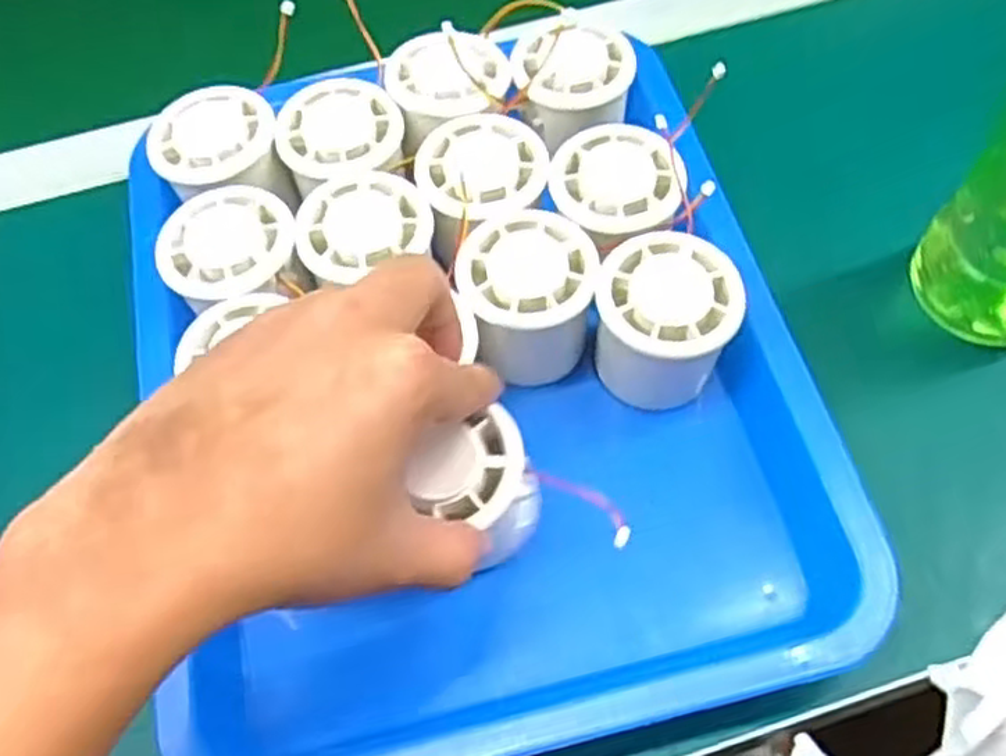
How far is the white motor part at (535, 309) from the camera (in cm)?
39.6
